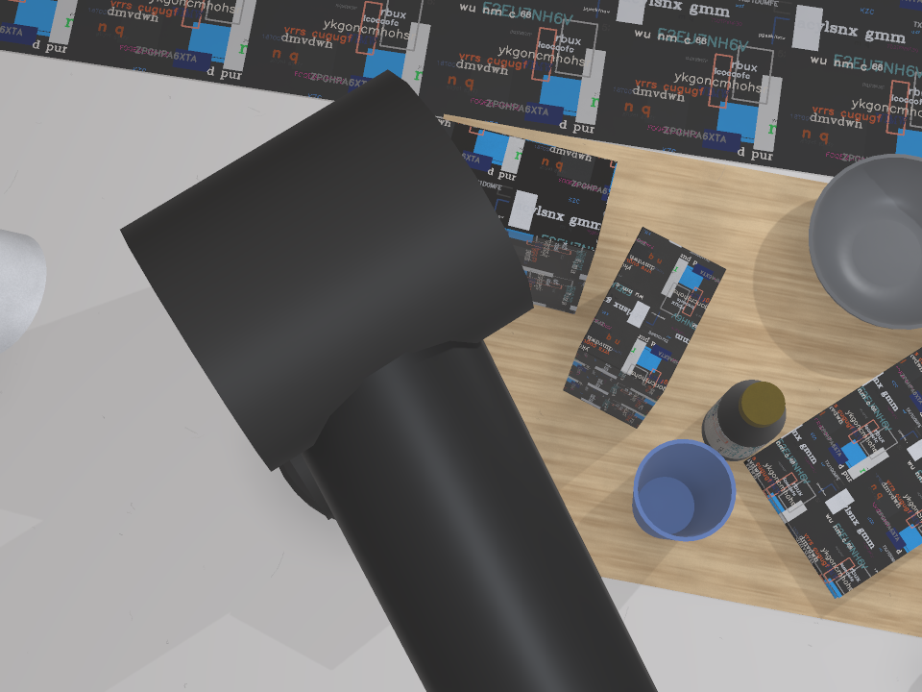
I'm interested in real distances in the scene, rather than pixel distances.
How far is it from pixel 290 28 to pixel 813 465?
1.20 m

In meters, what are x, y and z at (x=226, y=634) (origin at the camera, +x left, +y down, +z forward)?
(0.174, 0.214, 1.184)

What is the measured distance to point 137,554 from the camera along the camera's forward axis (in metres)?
1.20

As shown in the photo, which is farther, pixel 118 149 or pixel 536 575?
pixel 118 149

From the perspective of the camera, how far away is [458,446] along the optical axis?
589 millimetres

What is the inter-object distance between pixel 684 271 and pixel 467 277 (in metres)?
0.52

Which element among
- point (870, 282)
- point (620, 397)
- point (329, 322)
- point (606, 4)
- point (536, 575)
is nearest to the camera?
point (329, 322)

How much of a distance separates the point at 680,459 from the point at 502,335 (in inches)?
6.85

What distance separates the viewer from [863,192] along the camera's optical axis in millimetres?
1240

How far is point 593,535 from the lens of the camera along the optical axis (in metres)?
1.20

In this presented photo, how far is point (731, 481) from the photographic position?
1.10 m

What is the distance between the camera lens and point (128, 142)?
1261 millimetres

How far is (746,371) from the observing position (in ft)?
4.02

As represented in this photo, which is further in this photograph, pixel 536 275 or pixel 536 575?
pixel 536 275

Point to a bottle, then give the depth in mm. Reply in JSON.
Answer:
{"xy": [744, 419], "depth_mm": 1099}

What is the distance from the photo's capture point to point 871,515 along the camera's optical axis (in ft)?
3.90

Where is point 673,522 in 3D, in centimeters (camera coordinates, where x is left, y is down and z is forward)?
(-16.0, 13.2, 119.7)

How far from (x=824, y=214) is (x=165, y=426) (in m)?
0.53
